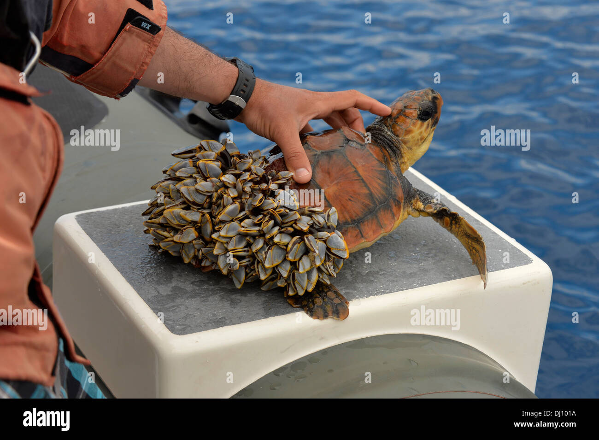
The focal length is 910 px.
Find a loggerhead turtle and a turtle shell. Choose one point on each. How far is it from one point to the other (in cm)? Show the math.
Loggerhead turtle: at (287, 231), depth ≈ 96.5 cm
Turtle shell: at (350, 183), depth ≈ 107.1 cm
Gap in the image plane ≈ 9.2 cm
Depth gap = 107.1 - 96.5 = 10.6 cm
Total distance = √(gap in the image plane² + depth gap²) = √(9.2² + 10.6²) = 14.0 cm
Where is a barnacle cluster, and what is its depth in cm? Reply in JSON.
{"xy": [243, 221], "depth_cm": 97.0}
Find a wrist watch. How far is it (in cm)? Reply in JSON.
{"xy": [237, 92], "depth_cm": 105.8}
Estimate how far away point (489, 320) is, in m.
1.098
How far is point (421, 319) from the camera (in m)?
1.050
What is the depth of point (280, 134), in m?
1.057
